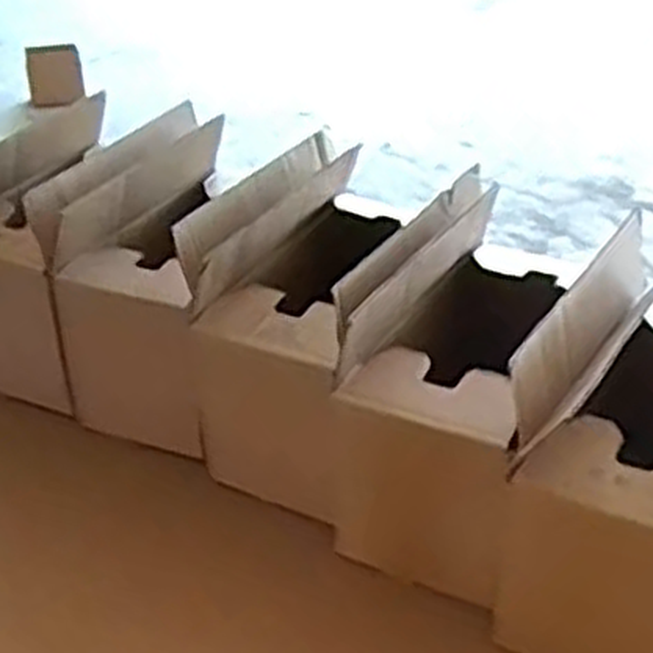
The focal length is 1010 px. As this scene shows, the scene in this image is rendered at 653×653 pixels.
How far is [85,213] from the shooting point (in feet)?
2.641

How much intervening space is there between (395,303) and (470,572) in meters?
0.195

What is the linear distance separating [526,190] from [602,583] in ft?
7.498

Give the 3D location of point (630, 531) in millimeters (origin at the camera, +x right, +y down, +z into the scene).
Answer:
(174, 118, 590)

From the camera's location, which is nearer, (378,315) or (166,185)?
(378,315)

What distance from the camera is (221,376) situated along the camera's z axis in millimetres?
814

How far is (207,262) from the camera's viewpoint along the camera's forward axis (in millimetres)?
726

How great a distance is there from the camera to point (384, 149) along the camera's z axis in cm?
293.1

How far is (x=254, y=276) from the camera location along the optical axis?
81.5cm

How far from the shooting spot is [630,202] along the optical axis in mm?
2813

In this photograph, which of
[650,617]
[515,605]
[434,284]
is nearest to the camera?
[650,617]

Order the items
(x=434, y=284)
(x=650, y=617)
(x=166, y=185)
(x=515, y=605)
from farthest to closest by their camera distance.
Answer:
(x=166, y=185)
(x=434, y=284)
(x=515, y=605)
(x=650, y=617)

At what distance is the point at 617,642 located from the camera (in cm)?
64.0

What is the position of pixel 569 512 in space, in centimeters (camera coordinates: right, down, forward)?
(14.4, 11.1, 61.0)

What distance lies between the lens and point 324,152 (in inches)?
33.67

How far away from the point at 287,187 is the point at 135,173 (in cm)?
13.8

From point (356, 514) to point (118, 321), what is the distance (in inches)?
9.84

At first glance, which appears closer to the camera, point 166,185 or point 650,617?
point 650,617

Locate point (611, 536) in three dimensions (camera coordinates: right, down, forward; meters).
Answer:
(0.167, 0.123, 0.601)

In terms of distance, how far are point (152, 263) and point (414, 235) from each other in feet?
0.740

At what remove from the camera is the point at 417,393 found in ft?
2.283

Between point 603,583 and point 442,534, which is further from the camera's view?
point 442,534

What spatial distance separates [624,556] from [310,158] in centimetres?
40.3
